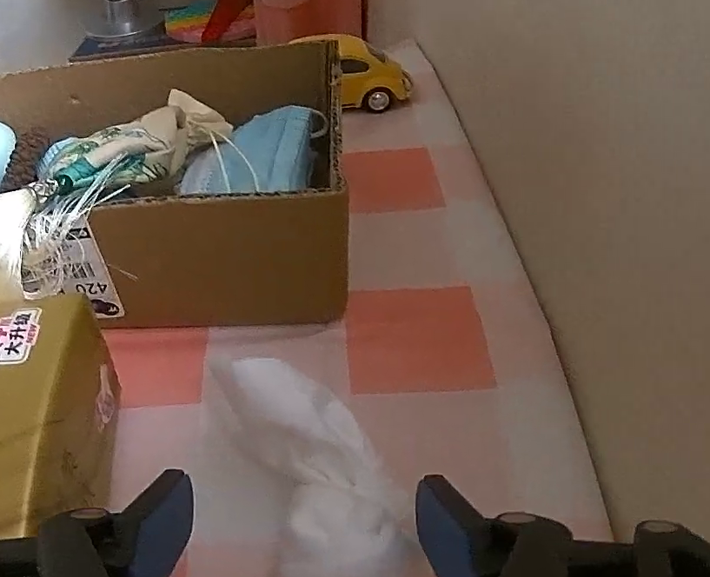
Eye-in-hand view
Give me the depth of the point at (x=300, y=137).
292mm
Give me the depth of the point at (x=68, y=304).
189mm
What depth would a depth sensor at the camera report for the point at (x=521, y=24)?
277mm
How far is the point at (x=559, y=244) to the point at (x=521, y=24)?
107mm
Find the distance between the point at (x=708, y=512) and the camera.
146mm
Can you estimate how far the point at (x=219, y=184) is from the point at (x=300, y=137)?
46mm
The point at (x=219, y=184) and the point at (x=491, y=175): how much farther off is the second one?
68mm
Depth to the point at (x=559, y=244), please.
254mm
